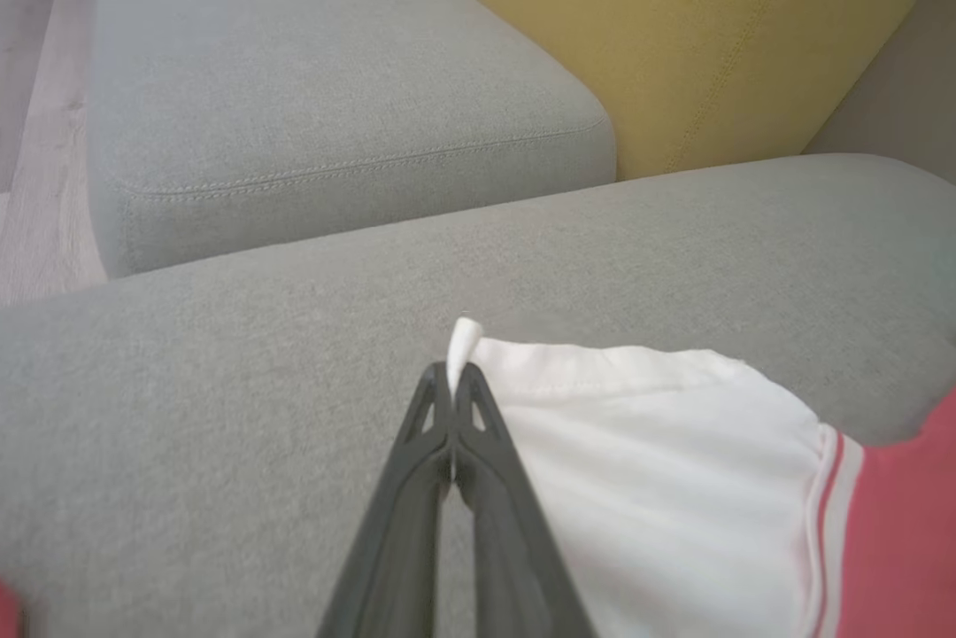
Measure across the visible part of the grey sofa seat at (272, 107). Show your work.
Actual size ≈ 50.3 cm
Edges: (89, 143), (547, 55)
Apparent size = sqrt((547 - 89)^2 + (143 - 55)^2) = 466 px
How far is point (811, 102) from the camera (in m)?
0.520
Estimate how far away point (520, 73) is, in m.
0.479
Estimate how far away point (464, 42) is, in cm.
49.7
